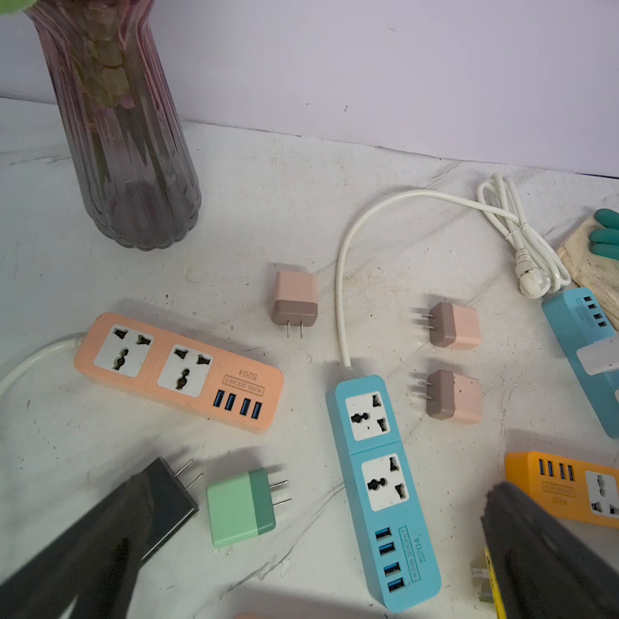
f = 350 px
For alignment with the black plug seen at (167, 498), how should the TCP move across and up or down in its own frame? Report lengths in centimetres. Left 11.0cm, down 13.7cm.
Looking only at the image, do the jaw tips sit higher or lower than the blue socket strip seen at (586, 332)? Lower.
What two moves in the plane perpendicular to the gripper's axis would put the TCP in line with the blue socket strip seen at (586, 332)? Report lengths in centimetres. Right 30.3cm, down 11.8cm.
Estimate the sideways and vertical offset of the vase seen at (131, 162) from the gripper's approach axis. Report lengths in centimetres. Left 14.8cm, up 5.9cm.
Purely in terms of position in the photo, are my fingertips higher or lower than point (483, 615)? Higher.
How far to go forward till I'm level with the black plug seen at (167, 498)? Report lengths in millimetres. 100mm.
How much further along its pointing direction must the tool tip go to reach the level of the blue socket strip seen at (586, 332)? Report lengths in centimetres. 27.9cm.
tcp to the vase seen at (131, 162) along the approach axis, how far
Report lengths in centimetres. 22.5cm.
